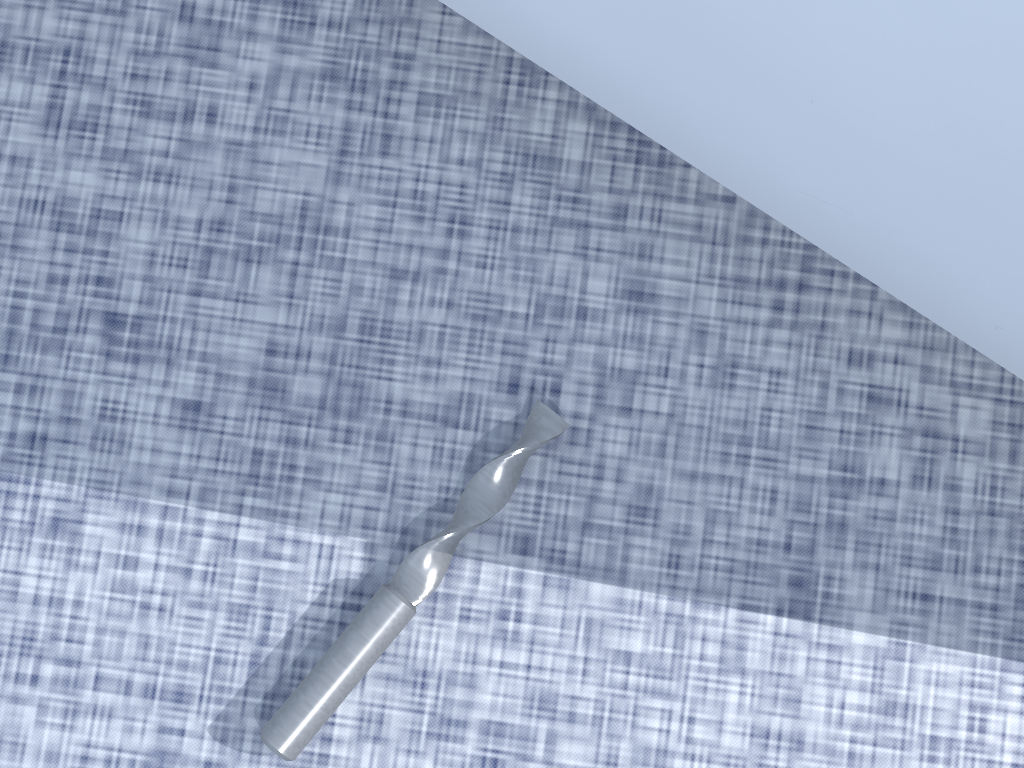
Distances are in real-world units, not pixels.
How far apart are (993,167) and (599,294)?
106 mm

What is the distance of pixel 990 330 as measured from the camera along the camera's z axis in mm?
338

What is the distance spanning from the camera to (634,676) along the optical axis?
1.125ft

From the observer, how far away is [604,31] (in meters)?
0.321

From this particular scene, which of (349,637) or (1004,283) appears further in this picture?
(349,637)

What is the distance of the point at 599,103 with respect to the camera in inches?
14.22

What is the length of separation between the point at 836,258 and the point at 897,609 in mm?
76

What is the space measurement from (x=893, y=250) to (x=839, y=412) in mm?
39

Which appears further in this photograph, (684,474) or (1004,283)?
(684,474)

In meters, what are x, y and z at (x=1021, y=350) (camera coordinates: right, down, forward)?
(0.104, -0.007, 0.337)

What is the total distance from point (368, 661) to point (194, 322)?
8.2cm

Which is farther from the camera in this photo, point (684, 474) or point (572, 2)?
point (684, 474)

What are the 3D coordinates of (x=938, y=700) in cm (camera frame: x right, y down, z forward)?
(8.8, 6.6, 34.2)

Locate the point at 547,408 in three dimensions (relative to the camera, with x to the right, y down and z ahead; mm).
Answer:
(7, 5, 345)

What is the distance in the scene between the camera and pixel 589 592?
1.134 ft

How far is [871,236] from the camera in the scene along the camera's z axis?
0.332 meters

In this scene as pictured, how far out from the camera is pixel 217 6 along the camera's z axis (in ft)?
1.198

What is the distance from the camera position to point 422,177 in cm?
35.9

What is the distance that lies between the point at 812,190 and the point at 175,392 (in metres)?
0.139

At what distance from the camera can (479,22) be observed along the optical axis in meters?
0.362

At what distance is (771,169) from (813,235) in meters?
0.026
